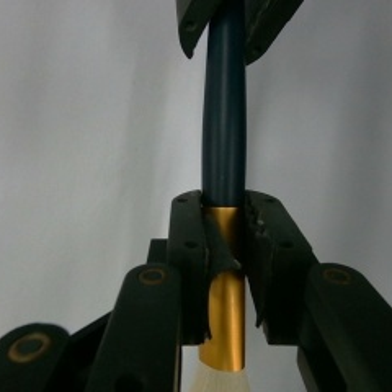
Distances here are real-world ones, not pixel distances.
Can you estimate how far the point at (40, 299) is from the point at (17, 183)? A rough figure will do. roughly 5 centimetres
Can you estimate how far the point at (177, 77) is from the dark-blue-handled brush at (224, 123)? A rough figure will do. roughly 8 centimetres
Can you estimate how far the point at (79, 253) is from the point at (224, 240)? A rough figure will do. roughly 9 centimetres
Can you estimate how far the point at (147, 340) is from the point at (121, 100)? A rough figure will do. roughly 12 centimetres
